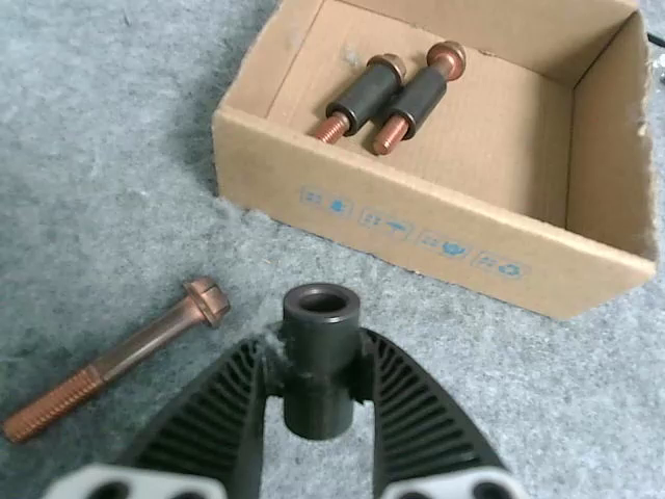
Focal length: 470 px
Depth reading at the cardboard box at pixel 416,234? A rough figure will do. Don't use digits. seven inches
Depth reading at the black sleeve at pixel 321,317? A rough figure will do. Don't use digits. four inches
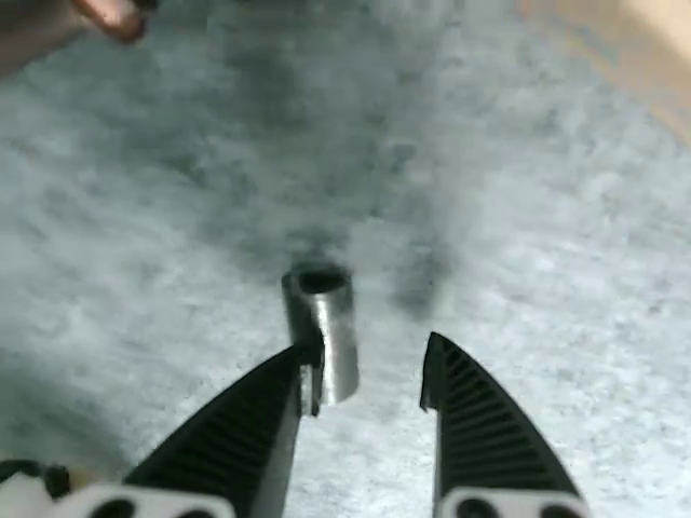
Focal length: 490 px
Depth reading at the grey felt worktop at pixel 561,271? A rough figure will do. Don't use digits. five inches
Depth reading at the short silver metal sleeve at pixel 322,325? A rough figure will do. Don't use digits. five inches
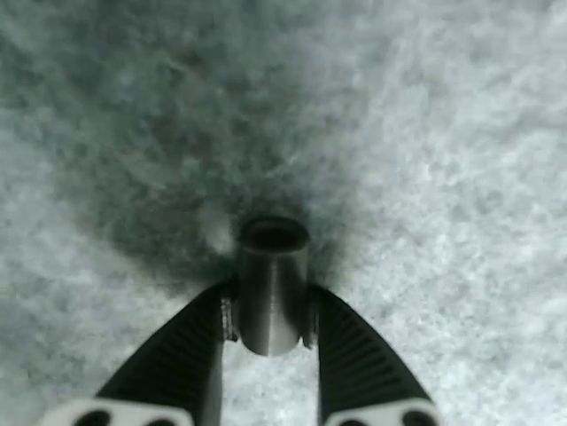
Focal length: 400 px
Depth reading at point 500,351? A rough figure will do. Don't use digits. five inches
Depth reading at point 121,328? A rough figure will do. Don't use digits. five inches
